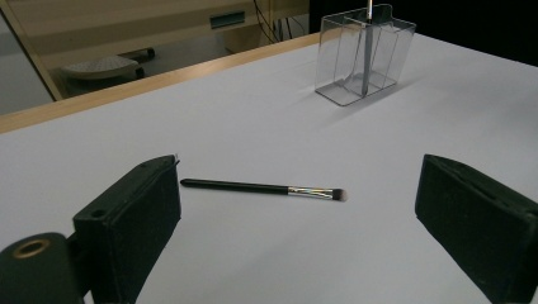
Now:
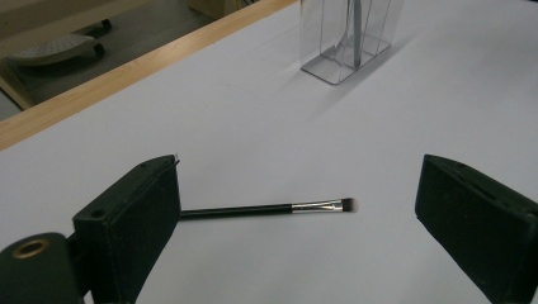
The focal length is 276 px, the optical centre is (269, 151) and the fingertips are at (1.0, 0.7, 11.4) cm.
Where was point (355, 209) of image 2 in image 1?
[345, 199]
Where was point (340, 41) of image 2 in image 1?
[350, 75]
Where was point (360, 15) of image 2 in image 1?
[370, 59]
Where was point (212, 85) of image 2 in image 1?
[235, 94]
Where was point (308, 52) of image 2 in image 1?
[323, 80]
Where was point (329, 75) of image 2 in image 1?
[338, 98]
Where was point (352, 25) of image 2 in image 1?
[362, 65]
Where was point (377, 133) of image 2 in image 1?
[374, 145]
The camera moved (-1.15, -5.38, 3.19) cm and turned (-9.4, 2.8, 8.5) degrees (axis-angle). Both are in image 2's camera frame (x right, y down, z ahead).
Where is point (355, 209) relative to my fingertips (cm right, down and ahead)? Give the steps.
Same point in image 1: (345, 199)
Lens distortion: small
Without the rotation = (345, 199) rotated by (9.4, -2.8, -8.5) degrees = (333, 143)
Shift in y = 143 - 209 = -66 px
Pixels from centre = 143 - 151 = -8 px
Depth = (focal length * move down - pixels from centre * move ahead) / shift = (276 * (-5.38) - (-8) * 3.19) / (-66) = (-1484.88 - (-25.52)) / (-66) = -1459.36 / (-66) = 22.1 cm
Right of the camera = (x - centre x) * depth / focal length = (355 - 269) * 22.1 / 276 = 6.9 cm
Down from the camera = (y - centre y) * depth / focal length = (209 - 151) * 22.1 / 276 = 4.6 cm
Offset = (right, down, depth) - fingertips = (6.9, 4.6, 22.1) - (1.0, 0.7, 11.4) = (5.9, 3.9, 10.7) cm
Between the fingers? no
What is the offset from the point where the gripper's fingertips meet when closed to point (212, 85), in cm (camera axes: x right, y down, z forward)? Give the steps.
Same point in image 1: (235, 94)
Lens distortion: small
Without the rotation = (235, 94) rotated by (9.4, -2.8, -8.5) degrees = (207, 51)
Shift in y = 51 - 85 = -34 px
Pixels from centre = 51 - 151 = -100 px
Depth = (focal length * move down - pixels from centre * move ahead) / shift = (276 * (-5.38) - (-100) * 3.19) / (-34) = (-1484.88 - (-319)) / (-34) = -1165.88 / (-34) = 34.3 cm
Right of the camera = (x - centre x) * depth / focal length = (212 - 269) * 34.3 / 276 = -7.1 cm
Down from the camera = (y - centre y) * depth / focal length = (85 - 151) * 34.3 / 276 = -8.2 cm
Offset = (right, down, depth) - fingertips = (-7.1, -8.2, 34.3) - (1.0, 0.7, 11.4) = (-8.1, -8.9, 22.9) cm
Between the fingers? no
